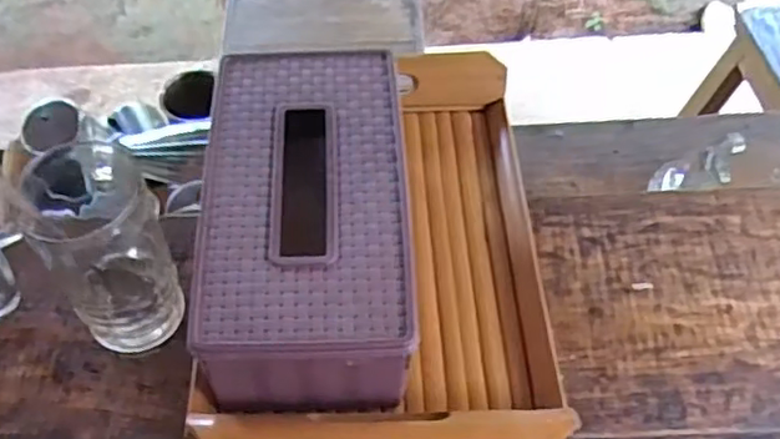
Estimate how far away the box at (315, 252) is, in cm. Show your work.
Opposite edges: (302, 54), (300, 408)
Actual size ~ 23.1 cm
Apparent size = sqrt((302 - 300)**2 + (408 - 54)**2) = 354 px
Focal length ~ 750 px
Distance = focal length * actual size / apparent size = 750 * 23.1 / 354 = 48.9 cm
